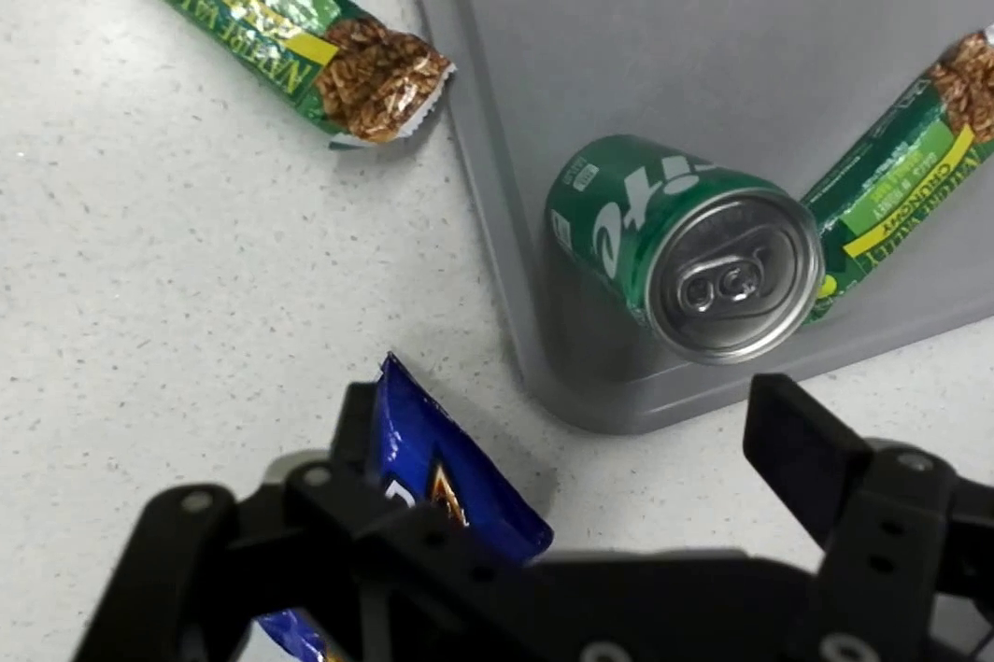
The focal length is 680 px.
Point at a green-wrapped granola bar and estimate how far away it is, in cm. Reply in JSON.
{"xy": [938, 133], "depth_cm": 27.5}
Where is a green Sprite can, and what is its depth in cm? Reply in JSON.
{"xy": [693, 236], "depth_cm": 19.1}
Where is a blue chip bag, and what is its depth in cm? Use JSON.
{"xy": [427, 463], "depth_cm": 28.7}
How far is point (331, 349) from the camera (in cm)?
30.2
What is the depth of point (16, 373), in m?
0.28
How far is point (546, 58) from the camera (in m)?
0.27
